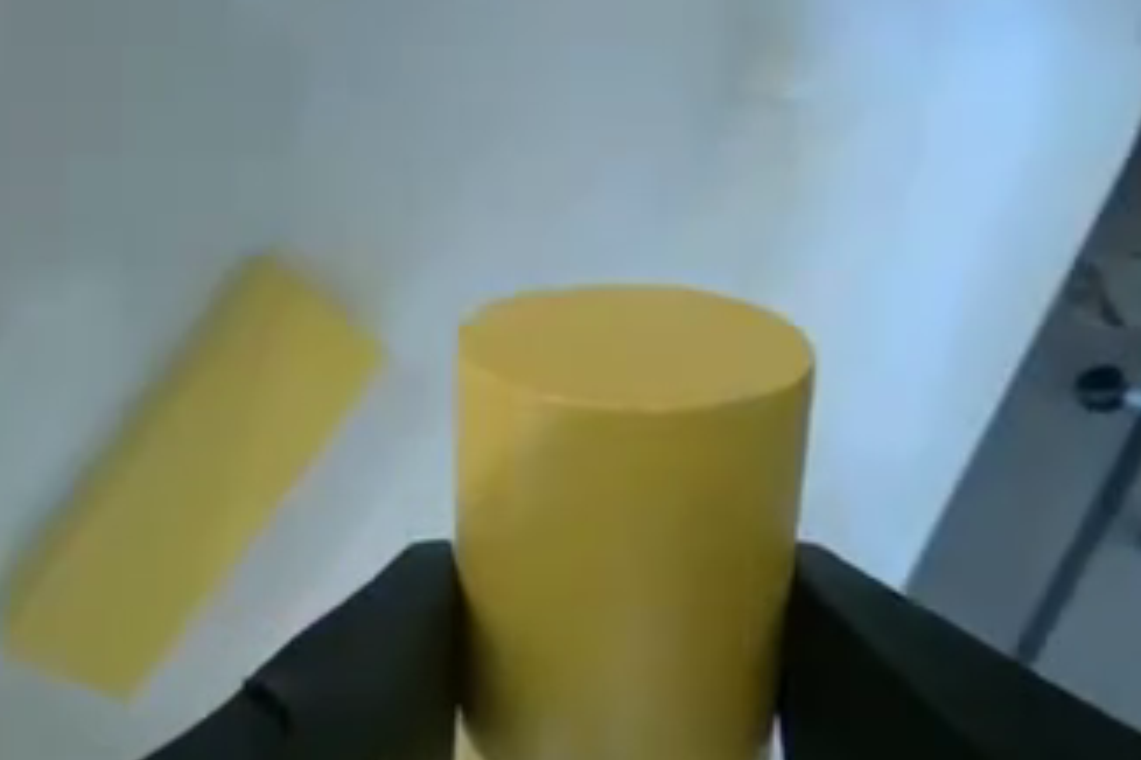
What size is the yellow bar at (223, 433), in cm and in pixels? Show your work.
Real size ~ 8.4 cm
Opposite edges: (43, 671), (329, 295)
Apparent size = sqrt((329 - 43)**2 + (671 - 295)**2) = 472 px
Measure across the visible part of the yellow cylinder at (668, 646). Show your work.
Real size ~ 2.6 cm
Opposite edges: (470, 646), (778, 646)
Apparent size = 778 - 470 = 308 px
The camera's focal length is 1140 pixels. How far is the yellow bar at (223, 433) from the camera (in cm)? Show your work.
Depth = focal length * real size / apparent size = 1140 * 8.4 / 472 = 20.3 cm
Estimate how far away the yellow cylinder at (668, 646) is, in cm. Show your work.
Depth = focal length * real size / apparent size = 1140 * 2.6 / 308 = 9.6 cm
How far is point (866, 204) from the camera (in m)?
0.184
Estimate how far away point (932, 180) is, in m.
0.172
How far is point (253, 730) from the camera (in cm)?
6.9
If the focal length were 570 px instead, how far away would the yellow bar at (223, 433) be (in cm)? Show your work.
Depth = focal length * real size / apparent size = 570 * 8.4 / 472 = 10.1 cm
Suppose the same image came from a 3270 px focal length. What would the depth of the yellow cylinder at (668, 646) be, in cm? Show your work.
Depth = focal length * real size / apparent size = 3270 * 2.6 / 308 = 27.6 cm
